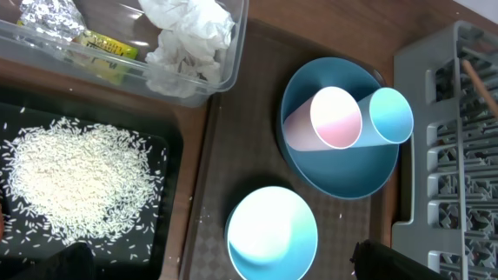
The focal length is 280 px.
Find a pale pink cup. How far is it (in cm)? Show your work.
Position in the image: (327, 130)
Edge pixels: (284, 121), (360, 116)
Size in the image = sqrt((360 - 284)**2 + (121 - 116)**2) = 76 px
True size ~ 9.5 cm
Distance from the camera = focal length * true size / size in the image = 280 * 9.5 / 76 = 35.0 cm
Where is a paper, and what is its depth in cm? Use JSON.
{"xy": [195, 22], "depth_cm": 32.4}
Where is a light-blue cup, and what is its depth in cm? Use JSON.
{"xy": [270, 227], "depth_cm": 37.4}
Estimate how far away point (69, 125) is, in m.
0.32
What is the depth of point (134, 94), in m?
0.35
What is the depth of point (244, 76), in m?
0.41
